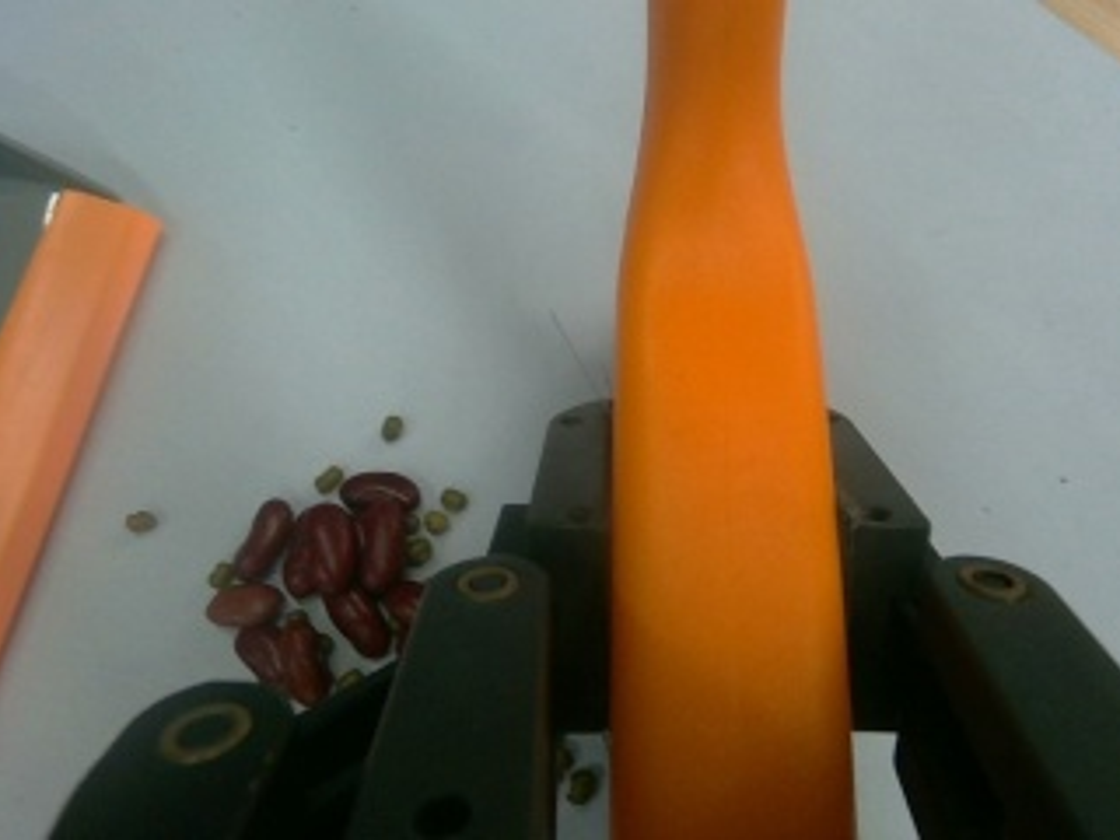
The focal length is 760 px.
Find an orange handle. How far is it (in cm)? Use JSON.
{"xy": [733, 764], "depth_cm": 6.9}
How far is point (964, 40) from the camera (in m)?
0.186
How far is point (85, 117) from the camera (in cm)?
16.0
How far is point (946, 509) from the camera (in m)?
0.149
